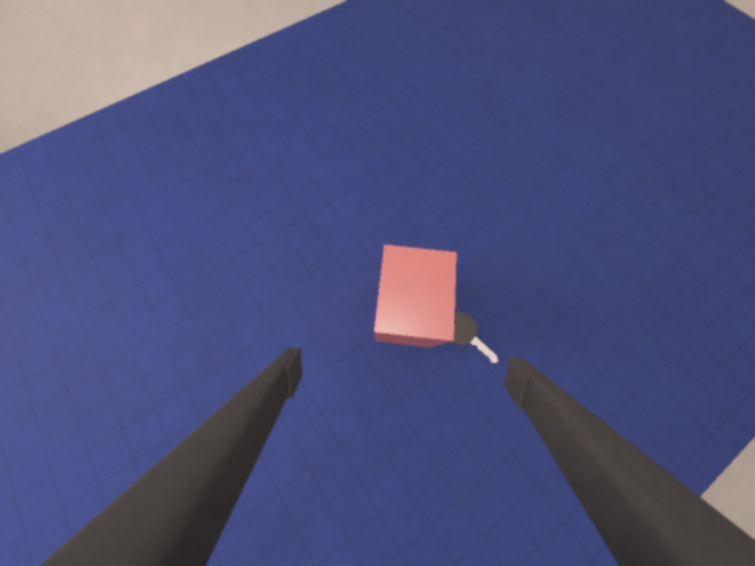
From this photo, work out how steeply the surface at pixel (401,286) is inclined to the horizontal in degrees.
About 0°.
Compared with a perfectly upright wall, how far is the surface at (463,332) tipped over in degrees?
About 90°.
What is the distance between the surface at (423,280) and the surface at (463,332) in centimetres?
About 8.8 centimetres.
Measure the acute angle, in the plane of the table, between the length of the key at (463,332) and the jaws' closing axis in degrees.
About 51°.
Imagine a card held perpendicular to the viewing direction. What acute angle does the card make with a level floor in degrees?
About 17°.
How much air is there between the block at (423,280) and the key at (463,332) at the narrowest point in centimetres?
About 1.1 centimetres.
